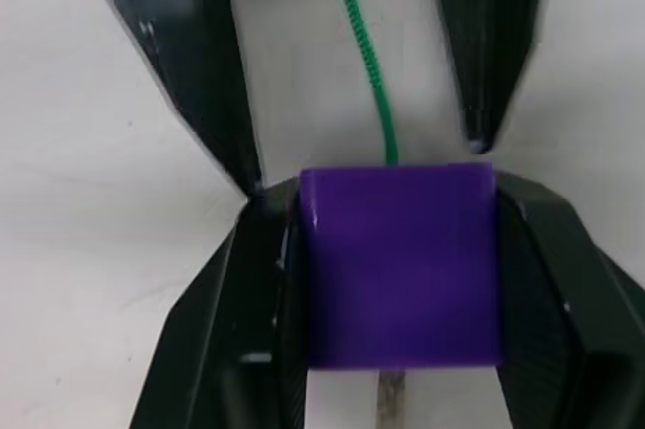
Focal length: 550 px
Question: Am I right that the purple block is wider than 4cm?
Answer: No.

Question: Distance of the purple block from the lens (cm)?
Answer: 7.6

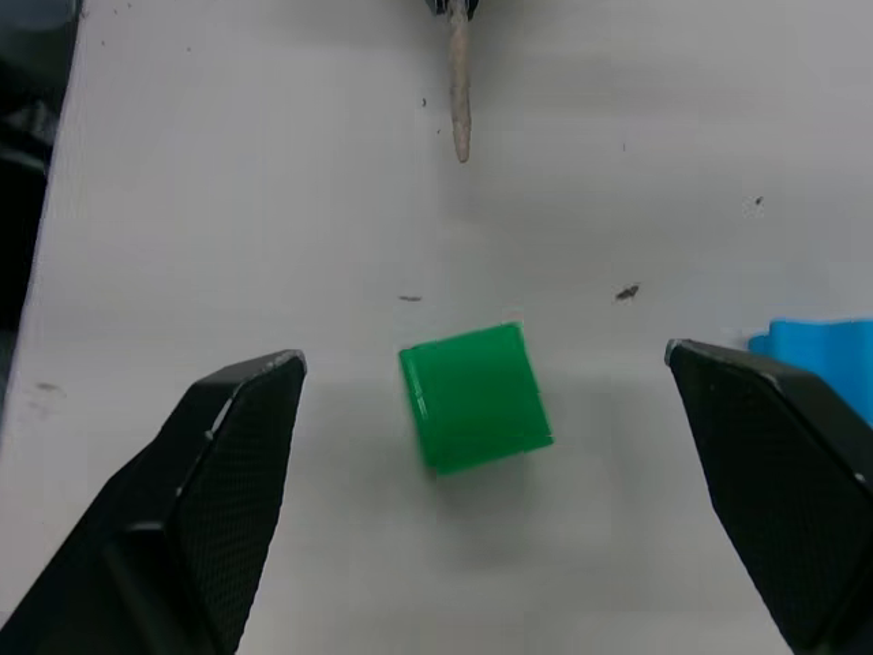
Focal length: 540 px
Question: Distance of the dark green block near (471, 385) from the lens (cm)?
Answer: 11.9

